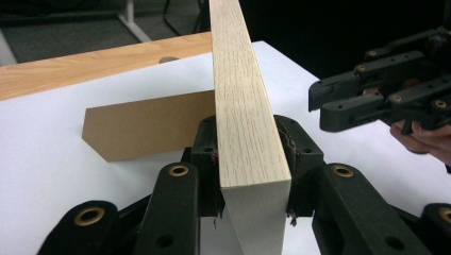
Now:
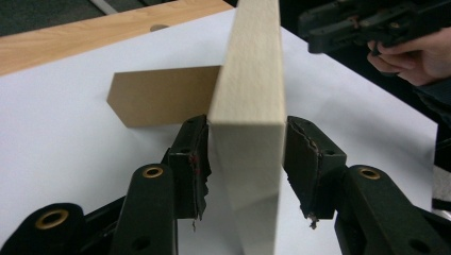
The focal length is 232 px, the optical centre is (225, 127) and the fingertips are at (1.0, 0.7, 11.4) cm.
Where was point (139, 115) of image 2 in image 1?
[119, 148]
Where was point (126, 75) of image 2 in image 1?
[98, 110]
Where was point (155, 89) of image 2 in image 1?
[133, 122]
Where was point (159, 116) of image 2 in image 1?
[140, 148]
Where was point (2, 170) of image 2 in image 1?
out of view
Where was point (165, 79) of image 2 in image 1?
[142, 110]
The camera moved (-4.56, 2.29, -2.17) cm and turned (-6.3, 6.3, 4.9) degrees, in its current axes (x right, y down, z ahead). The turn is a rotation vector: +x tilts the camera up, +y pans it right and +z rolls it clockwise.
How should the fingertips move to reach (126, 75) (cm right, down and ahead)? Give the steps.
Match in image 1: (98, 110)
Lens distortion: small
Corrected for the turn = (98, 110) rotated by (6.3, -6.3, -4.9) degrees = (58, 95)
Shift in x = 58 - 126 = -68 px
Pixels from centre = 58 - 225 = -167 px
Depth = (focal length * move right - pixels from centre * move ahead) / shift = (232 * (-4.56) - (-167) * (-2.17)) / (-68) = (-1057.92 - 362.39) / (-68) = -1420.31 / (-68) = 20.9 cm
Right of the camera = (x - centre x) * depth / focal length = (126 - 225) * 20.9 / 232 = -8.9 cm
Down from the camera = (y - centre y) * depth / focal length = (75 - 127) * 20.9 / 232 = -4.7 cm
Offset = (right, down, depth) - fingertips = (-8.9, -4.7, 20.9) - (1.0, 0.7, 11.4) = (-9.9, -5.4, 9.5) cm
If I closed now, would that point be between the fingertips? no
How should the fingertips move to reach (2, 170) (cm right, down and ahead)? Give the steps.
Match in image 1: out of view, so can't triangulate
Depth by eye ≈ 20.0 cm
Right of the camera ≈ -19.4 cm
Down from the camera ≈ 3.7 cm
Offset = (right, down, depth) - fingertips = (-19.4, 3.7, 20.0) - (1.0, 0.7, 11.4) = (-20.4, 3.0, 8.6) cm
If I closed now, would that point be between the fingertips? no
